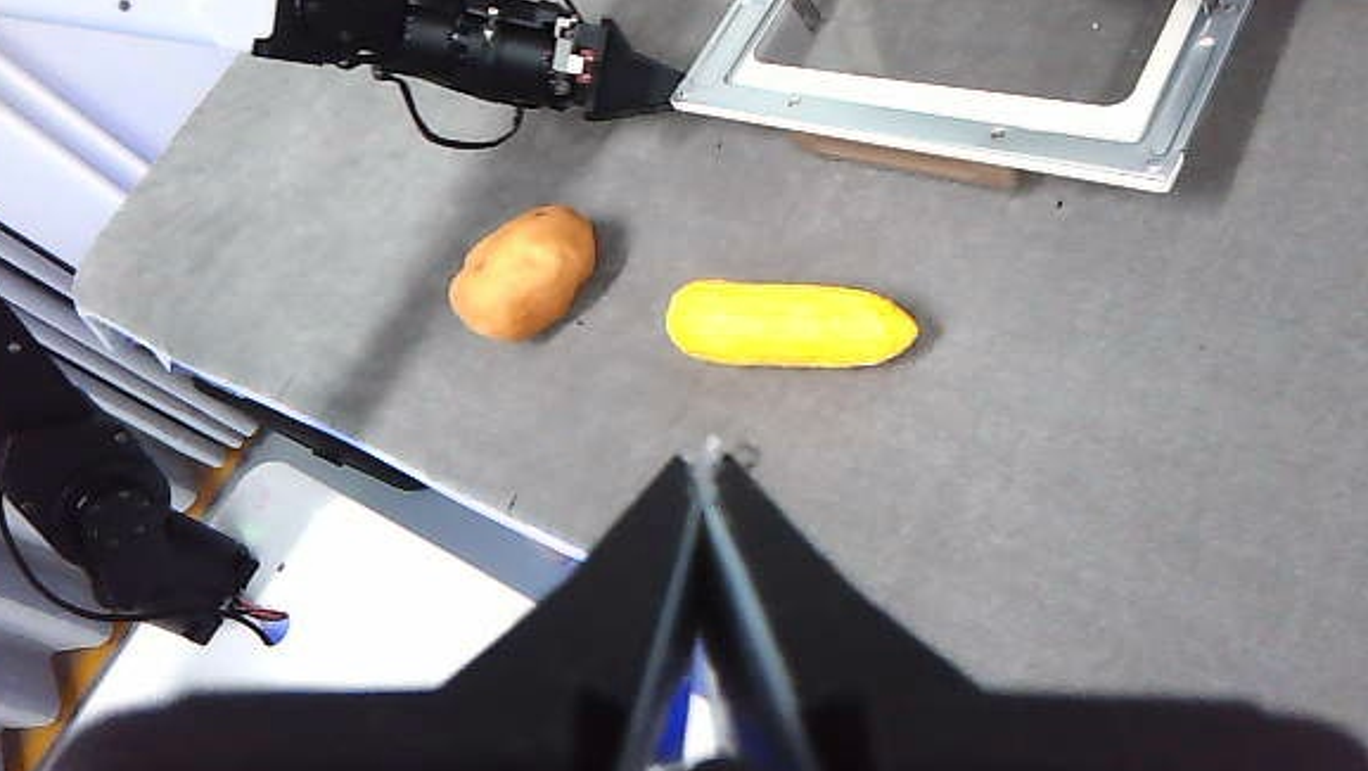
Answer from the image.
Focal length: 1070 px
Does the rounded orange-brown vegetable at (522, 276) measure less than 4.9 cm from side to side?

no

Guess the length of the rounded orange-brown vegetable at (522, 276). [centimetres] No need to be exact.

9 cm

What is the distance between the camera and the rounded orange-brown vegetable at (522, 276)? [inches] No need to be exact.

24 in

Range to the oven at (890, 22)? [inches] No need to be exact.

26 in

